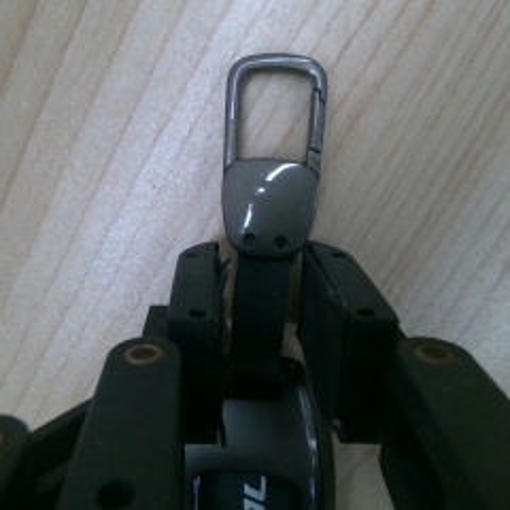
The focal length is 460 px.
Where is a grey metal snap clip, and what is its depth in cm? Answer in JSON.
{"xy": [270, 185], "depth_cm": 8.4}
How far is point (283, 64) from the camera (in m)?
0.097
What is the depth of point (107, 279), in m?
0.115
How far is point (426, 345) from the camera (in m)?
0.071
